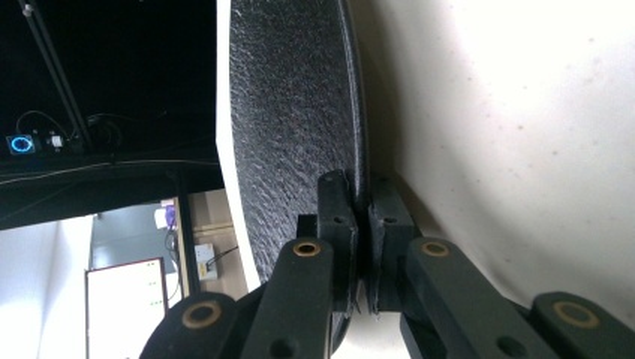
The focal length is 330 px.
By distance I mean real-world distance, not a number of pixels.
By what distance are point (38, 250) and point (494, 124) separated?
405.7 centimetres

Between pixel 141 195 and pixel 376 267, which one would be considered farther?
pixel 141 195

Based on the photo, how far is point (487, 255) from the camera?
0.085 meters

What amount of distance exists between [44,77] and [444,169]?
1.338 metres

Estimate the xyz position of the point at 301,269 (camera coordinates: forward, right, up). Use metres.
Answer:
(0.067, -0.003, -0.019)

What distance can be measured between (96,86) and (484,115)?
135.8 cm

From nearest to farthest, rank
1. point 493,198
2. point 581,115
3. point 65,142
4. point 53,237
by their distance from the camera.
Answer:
point 581,115 → point 493,198 → point 65,142 → point 53,237

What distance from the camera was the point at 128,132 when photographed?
1.305 m

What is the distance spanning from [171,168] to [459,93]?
1433 mm

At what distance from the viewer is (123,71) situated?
44.60 inches

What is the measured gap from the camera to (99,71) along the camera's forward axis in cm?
108.8

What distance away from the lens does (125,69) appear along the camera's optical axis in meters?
1.131

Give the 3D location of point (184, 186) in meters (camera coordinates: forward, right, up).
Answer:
(1.387, -0.568, -0.029)

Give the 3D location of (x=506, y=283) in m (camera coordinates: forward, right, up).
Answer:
(0.073, 0.043, -0.024)

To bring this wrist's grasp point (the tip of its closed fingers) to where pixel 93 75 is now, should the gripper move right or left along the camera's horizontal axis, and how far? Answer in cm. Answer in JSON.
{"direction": "left", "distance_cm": 76.7}

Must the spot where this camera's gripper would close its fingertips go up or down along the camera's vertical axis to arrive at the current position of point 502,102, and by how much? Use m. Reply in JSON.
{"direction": "up", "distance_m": 0.027}

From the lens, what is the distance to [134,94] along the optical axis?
123.3 cm

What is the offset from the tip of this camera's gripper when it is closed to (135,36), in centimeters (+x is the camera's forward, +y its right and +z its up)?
(93.5, -60.2, 47.2)

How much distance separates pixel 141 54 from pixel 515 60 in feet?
4.239

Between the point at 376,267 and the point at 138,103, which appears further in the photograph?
the point at 138,103

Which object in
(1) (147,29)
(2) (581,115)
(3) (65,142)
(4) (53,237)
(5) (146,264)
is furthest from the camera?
(4) (53,237)

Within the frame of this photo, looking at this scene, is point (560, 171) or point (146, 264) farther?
point (146, 264)

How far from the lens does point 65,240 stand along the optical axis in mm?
3182

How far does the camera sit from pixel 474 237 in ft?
0.308

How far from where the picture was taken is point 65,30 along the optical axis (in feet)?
3.095

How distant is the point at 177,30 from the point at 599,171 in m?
1.246

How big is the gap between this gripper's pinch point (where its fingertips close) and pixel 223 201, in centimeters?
170.9
